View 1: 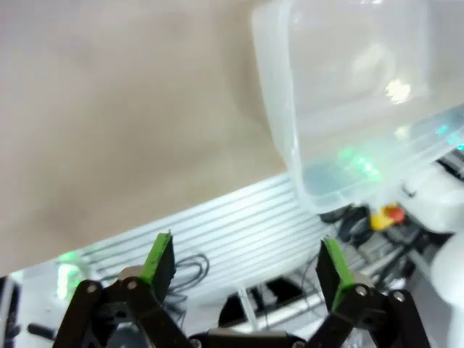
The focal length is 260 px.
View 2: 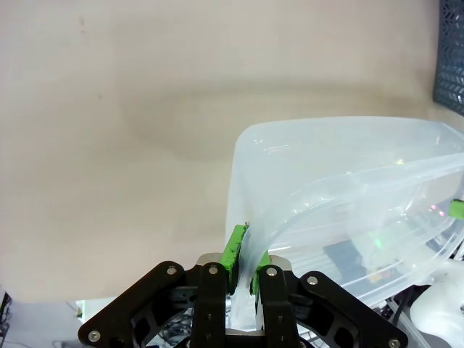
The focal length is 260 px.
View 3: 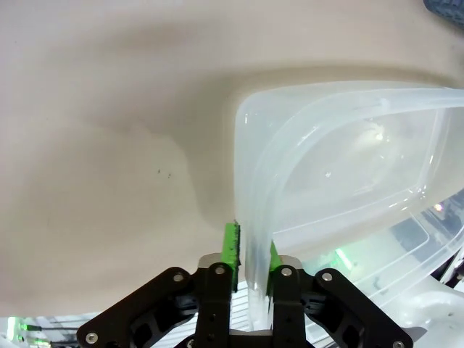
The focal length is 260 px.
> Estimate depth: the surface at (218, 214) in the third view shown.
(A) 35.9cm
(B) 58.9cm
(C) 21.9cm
C
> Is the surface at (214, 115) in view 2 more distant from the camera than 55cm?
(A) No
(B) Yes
A
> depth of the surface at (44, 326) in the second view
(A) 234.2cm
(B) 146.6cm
B
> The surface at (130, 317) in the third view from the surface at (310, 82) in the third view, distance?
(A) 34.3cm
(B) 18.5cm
B
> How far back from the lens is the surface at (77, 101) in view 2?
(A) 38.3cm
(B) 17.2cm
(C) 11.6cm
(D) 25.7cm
D
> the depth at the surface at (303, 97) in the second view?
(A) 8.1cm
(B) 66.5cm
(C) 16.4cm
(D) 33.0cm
D
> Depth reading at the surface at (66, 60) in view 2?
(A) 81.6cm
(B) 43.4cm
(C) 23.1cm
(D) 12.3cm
C
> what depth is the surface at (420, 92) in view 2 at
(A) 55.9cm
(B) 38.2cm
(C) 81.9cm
B
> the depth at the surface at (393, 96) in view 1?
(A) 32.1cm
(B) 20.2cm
A
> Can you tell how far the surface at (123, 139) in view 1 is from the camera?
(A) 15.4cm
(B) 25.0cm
B
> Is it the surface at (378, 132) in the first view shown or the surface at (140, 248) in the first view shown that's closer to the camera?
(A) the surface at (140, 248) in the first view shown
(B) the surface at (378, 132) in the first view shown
B
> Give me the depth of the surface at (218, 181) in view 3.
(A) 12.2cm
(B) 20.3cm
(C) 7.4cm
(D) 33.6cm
B
